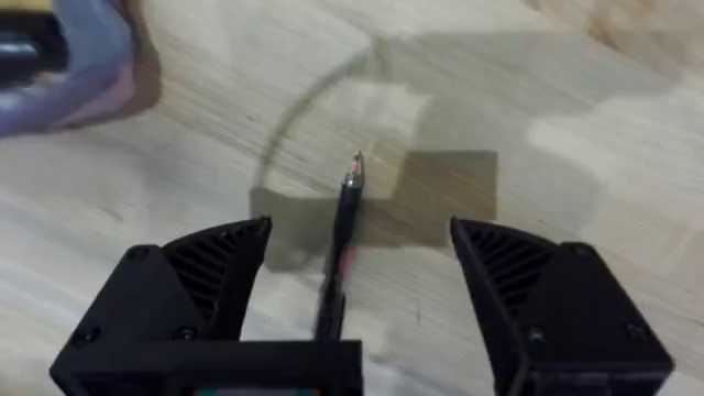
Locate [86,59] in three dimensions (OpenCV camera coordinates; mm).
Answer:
(-135, -66, 200)

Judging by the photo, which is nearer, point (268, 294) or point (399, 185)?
point (399, 185)

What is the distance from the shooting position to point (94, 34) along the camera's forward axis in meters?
0.20

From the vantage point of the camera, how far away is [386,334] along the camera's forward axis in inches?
10.16

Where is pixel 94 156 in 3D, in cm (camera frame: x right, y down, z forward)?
(-16.2, -2.2, 24.7)

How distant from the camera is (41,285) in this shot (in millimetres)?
278

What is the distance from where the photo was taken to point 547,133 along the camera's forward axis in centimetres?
21.4

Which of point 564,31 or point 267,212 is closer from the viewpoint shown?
point 564,31

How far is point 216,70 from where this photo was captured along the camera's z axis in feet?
0.74

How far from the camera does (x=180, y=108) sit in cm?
23.3

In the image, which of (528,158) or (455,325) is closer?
(528,158)

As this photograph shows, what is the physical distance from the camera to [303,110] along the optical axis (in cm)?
22.5

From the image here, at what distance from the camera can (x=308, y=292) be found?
0.839ft

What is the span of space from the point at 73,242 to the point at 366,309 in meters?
0.20

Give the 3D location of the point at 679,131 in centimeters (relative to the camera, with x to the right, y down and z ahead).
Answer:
(16.6, -3.2, 20.7)

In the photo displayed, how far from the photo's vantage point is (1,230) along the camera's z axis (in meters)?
0.27

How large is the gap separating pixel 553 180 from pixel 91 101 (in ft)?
0.88

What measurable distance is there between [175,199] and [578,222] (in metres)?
0.24

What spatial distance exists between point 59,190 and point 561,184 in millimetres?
304

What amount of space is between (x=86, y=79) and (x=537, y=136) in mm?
235

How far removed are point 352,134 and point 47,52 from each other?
0.16m
